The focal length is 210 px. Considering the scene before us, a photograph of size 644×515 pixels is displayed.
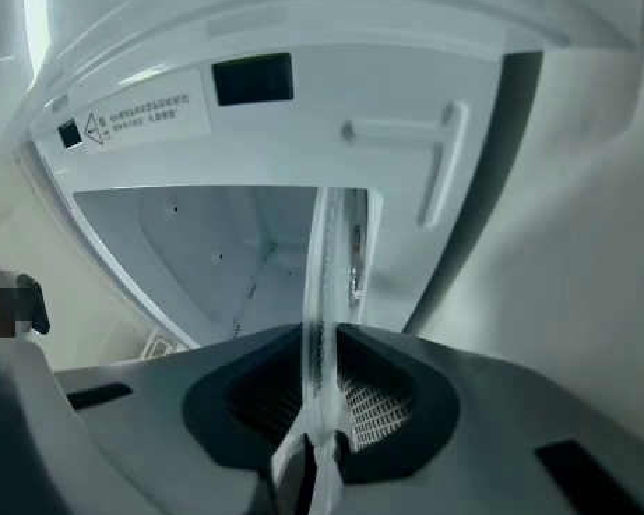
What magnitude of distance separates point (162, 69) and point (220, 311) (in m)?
0.302

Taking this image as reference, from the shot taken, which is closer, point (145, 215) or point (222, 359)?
point (222, 359)

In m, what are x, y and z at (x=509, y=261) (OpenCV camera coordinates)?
(0.068, 0.004, 0.063)

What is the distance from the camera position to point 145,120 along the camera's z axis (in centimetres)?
4.9

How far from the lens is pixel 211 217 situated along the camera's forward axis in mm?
275

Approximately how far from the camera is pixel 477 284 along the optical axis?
8.3 cm

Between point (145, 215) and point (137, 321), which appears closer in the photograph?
point (145, 215)

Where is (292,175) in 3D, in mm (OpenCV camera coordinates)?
(-9, -25, 60)

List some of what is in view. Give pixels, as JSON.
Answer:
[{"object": "plate", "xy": [326, 293]}]

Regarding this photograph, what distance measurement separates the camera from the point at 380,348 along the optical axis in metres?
0.084

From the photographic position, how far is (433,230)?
7.0 cm

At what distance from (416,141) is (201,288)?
28.2 centimetres

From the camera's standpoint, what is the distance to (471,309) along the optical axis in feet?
0.287

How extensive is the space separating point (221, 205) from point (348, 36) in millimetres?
309

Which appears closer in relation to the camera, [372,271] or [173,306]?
[372,271]

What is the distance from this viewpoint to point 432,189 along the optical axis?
5.8cm

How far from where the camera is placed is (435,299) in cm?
12.2

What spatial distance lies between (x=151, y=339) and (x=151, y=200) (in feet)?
10.104
